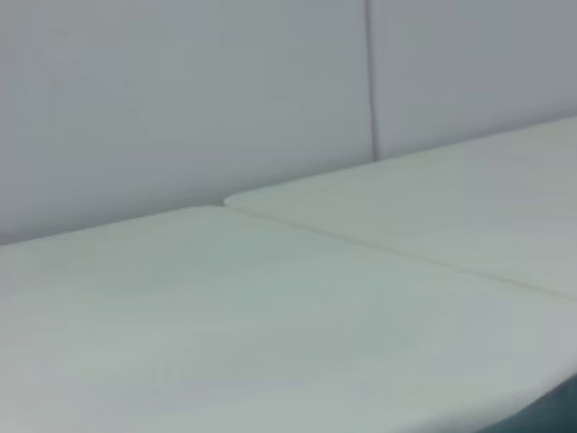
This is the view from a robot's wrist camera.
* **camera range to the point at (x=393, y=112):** 1.060m
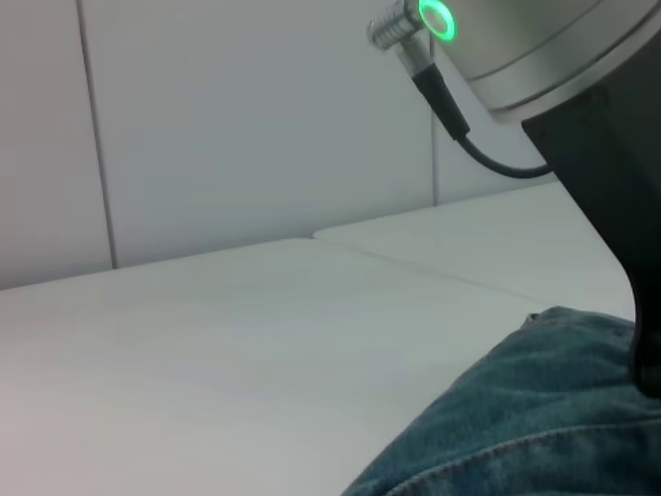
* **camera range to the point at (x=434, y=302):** 0.621m
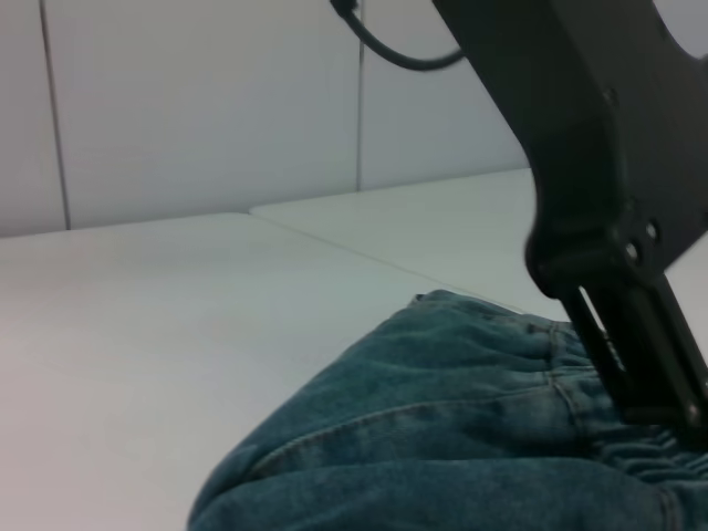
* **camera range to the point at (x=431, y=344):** 0.329m
